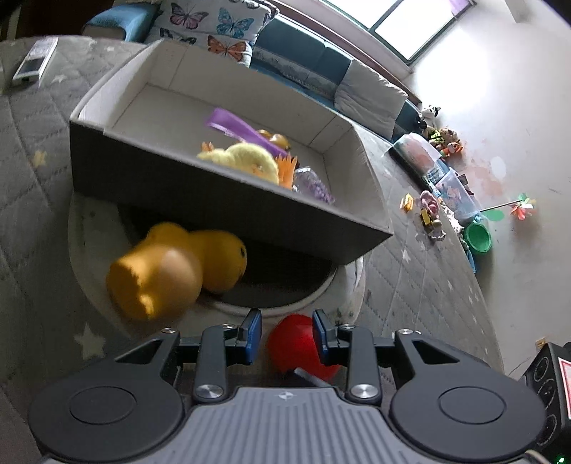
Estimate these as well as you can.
### What's the z-distance of the spot at (386, 57) from the camera in mm?
2084 mm

### Estimate how far from the lens the spot at (463, 403) is. I need it in mm.
47 mm

### Where along the depth axis is the spot at (99, 183), counting from the camera in mm?
151 mm

### Find the depth of the spot at (503, 156). I need it in mm.
1514 mm

### What's the depth to the spot at (390, 311) in mm?
288 mm

### the depth at the spot at (74, 364) in mm?
107 mm

### What's the depth of the spot at (491, 232) in this frame in mm?
1605 mm

